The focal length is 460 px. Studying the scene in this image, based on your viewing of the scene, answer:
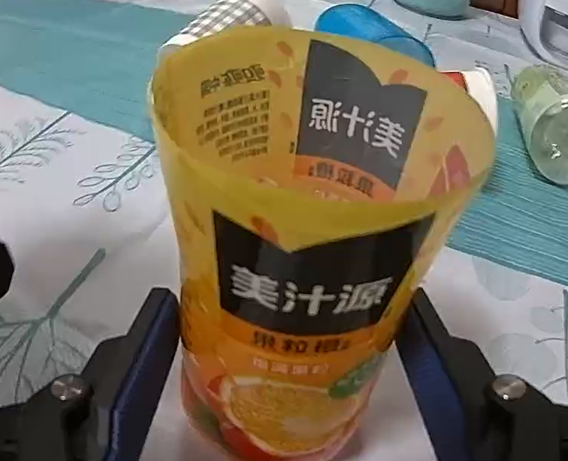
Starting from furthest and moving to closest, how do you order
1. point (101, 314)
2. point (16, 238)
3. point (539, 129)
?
point (539, 129)
point (16, 238)
point (101, 314)

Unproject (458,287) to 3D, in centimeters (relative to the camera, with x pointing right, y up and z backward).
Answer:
(8.5, -3.0, -21.4)

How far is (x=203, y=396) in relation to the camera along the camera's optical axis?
0.112 metres

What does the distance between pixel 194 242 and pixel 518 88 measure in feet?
1.119

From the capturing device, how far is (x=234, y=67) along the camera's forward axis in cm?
9.6

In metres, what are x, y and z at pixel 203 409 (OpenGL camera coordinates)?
(-0.021, -0.049, -0.117)

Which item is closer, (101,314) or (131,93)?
(101,314)

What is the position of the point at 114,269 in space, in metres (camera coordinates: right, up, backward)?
(-0.077, -0.019, -0.200)

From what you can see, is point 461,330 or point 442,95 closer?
point 442,95

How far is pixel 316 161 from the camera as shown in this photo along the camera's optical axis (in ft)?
0.375

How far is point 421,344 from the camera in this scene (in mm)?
99

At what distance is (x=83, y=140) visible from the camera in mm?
269

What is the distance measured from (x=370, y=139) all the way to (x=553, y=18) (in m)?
0.514

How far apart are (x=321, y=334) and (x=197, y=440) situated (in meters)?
0.095

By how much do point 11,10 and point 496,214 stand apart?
0.568 meters

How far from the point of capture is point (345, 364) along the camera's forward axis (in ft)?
0.304

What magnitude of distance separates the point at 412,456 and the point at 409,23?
0.506 meters

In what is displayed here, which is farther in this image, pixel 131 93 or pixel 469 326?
pixel 131 93

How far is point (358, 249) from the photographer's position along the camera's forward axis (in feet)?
0.220

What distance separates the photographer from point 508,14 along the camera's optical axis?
65.3cm

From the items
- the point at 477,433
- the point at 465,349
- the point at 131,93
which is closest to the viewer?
the point at 477,433

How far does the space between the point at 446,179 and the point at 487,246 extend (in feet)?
0.552

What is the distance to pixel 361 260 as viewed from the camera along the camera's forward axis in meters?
0.069
